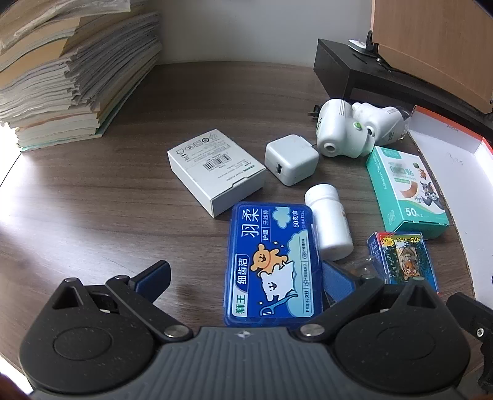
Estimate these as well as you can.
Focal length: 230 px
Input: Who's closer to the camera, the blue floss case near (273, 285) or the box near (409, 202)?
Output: The blue floss case
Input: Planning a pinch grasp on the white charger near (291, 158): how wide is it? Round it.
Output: 2 inches
